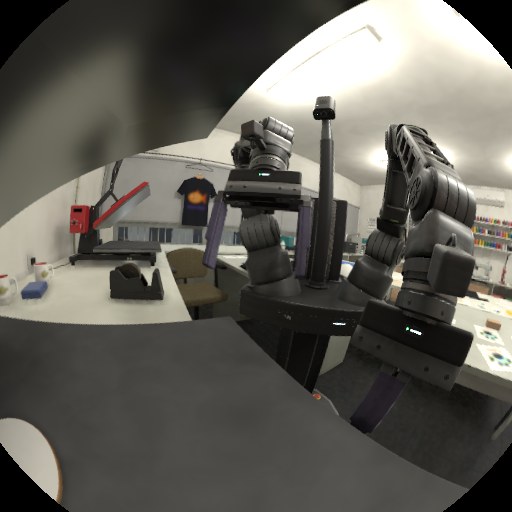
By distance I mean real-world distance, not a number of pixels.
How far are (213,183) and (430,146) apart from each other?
2.721 metres

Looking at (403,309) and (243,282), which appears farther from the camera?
(243,282)

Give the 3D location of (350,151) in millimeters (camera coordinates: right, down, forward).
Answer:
(1637, -1810, 2685)

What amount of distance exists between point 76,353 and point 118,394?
0.292ft

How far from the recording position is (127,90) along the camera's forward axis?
70 mm

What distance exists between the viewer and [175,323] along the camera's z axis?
0.260 metres

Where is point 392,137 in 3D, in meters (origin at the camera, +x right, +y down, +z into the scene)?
(0.311, -0.270, 0.297)

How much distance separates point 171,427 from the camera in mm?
93

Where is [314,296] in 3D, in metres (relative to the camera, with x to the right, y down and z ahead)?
(0.170, 0.118, 0.530)

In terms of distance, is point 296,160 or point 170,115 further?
point 296,160

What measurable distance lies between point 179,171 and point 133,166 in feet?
2.170

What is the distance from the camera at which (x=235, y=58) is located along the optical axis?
76 mm

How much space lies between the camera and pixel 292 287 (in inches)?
20.88

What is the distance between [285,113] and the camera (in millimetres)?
1947

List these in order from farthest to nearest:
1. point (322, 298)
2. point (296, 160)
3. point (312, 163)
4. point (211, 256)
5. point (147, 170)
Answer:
point (312, 163) > point (296, 160) > point (147, 170) > point (322, 298) > point (211, 256)

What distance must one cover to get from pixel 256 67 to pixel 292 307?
1.549 feet

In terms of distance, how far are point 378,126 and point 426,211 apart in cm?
269.8

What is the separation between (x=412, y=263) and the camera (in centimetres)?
12.5

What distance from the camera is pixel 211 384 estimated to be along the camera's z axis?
0.152m

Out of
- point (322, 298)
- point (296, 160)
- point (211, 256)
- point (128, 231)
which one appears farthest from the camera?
point (128, 231)

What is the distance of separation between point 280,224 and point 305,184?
3.376 feet

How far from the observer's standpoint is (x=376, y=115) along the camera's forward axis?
59.44 inches
